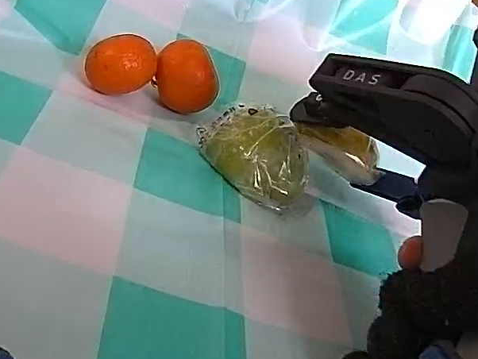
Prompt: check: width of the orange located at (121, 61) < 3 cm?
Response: No

